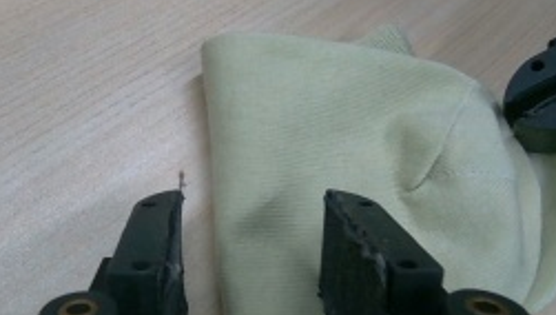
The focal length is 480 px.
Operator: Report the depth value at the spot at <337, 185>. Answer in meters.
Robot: 0.115 meters.
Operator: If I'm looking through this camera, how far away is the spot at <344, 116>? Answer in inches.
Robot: 4.8 inches.
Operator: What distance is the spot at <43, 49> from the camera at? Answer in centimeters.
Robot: 12.2 centimeters.
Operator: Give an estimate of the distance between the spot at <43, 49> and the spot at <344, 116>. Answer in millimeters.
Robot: 80 millimeters.
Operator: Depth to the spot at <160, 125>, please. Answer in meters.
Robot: 0.126 meters.
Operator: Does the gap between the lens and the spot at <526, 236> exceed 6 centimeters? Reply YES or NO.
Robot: YES.
